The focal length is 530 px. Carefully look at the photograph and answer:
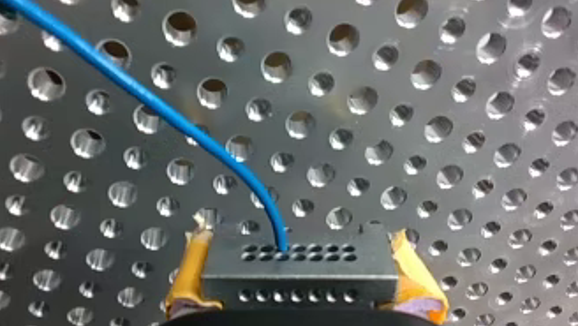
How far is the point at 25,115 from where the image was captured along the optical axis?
0.493 feet

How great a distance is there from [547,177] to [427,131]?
5.0cm

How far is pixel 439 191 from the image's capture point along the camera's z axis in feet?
0.606

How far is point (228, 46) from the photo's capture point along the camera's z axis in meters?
0.150

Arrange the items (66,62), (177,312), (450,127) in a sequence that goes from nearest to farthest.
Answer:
(177,312), (66,62), (450,127)

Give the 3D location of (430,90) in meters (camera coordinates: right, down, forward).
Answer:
(0.044, -0.022, 0.164)

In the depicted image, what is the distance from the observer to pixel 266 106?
0.529ft

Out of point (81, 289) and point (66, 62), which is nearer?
point (66, 62)

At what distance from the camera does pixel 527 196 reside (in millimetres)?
192

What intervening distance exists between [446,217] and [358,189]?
0.118ft

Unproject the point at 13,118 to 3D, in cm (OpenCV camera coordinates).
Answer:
(-7.8, -1.2, 15.0)

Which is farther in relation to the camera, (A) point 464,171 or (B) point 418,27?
(A) point 464,171

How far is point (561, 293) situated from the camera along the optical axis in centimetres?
22.3

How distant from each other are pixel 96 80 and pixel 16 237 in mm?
65

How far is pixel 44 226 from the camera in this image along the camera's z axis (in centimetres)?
17.0

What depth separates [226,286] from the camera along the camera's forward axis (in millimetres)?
110
